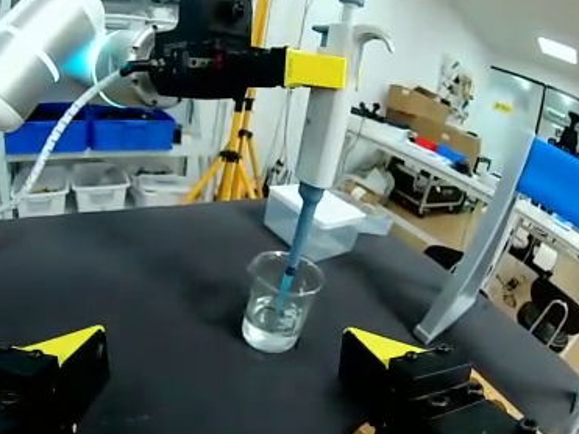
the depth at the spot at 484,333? 40.1 cm.
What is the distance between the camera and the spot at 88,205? 142.3 cm.
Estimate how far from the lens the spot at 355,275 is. 46.8 cm.
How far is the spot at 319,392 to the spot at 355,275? 22.0 cm.
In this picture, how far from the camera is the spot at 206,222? 50.7 cm.
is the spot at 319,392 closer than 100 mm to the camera No.
